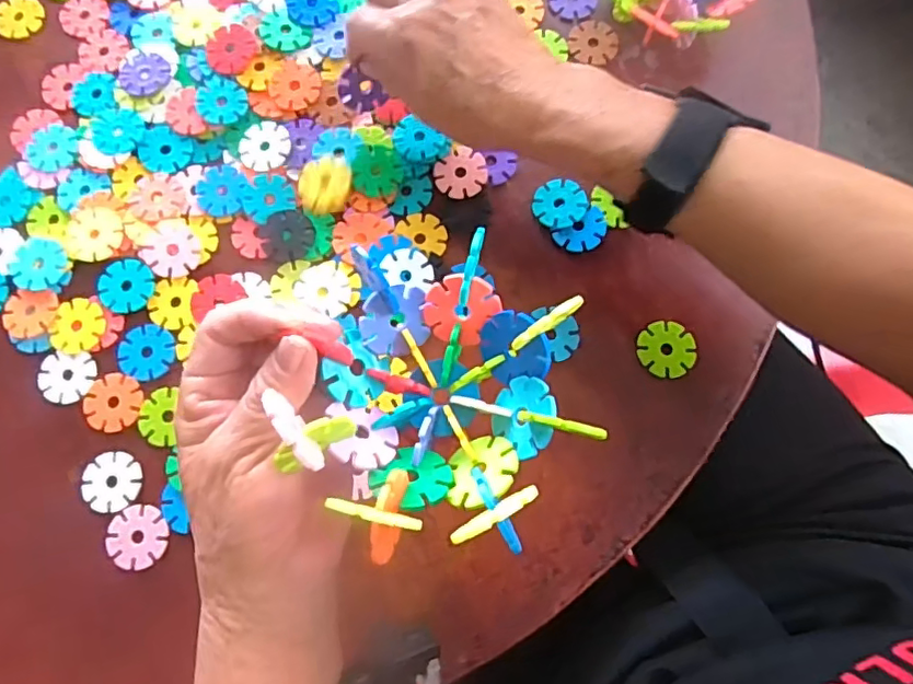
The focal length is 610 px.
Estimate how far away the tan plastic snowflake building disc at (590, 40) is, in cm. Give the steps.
Edges: (567, 43), (619, 43)
True size ≈ 3.3 cm
Size in the image = 619 - 567 = 52 px
Depth = focal length * true size / size in the image = 610 * 3.3 / 52 = 38.7 cm
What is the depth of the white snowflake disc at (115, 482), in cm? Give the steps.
Edges: (111, 451), (111, 514)
True size ≈ 3.4 cm
Size in the image = 514 - 451 = 63 px
Depth = focal length * true size / size in the image = 610 * 3.4 / 63 = 32.9 cm
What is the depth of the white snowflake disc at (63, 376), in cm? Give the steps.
Edges: (36, 377), (97, 377)
True size ≈ 3.4 cm
Size in the image = 97 - 36 = 61 px
Depth = focal length * true size / size in the image = 610 * 3.4 / 61 = 34.0 cm
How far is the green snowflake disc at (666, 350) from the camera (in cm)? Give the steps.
Edges: (635, 349), (698, 350)
True size ≈ 3.5 cm
Size in the image = sqrt((698 - 635)^2 + (350 - 349)^2) = 63 px
Depth = focal length * true size / size in the image = 610 * 3.5 / 63 = 33.9 cm
